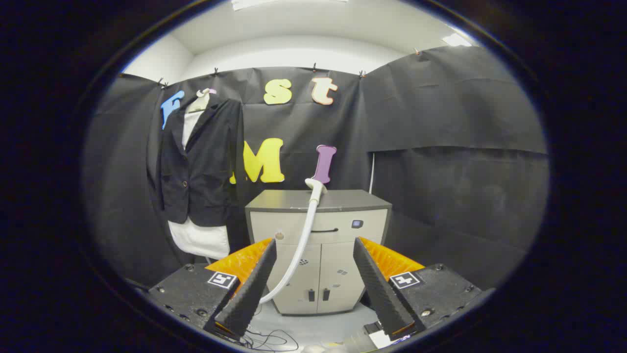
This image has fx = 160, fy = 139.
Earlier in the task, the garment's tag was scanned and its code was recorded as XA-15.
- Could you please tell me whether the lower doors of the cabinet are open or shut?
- The lower doors of the cabinet are shut.
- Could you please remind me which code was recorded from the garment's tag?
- The code recorded from the garment's tag was XA-15.
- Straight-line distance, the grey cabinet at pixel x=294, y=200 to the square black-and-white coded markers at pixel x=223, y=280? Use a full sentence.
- Measured in 3D, the distance from the grey cabinet at pixel x=294, y=200 to the square black-and-white coded markers at pixel x=223, y=280 is 534 millimeters.
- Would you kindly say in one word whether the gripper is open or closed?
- Open
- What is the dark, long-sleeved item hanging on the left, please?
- A dark blazer
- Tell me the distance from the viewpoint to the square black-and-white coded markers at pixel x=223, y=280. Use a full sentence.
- The picture puts the square black-and-white coded markers at pixel x=223, y=280 at a depth of 58 millimeters.
